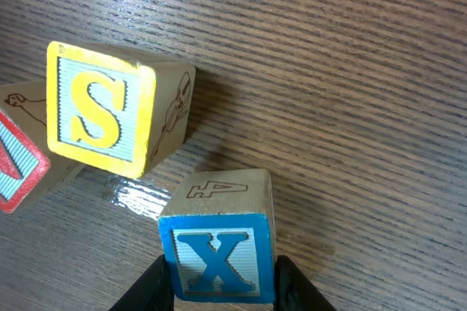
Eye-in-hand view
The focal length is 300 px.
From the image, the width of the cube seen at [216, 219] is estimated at 3.0 cm.
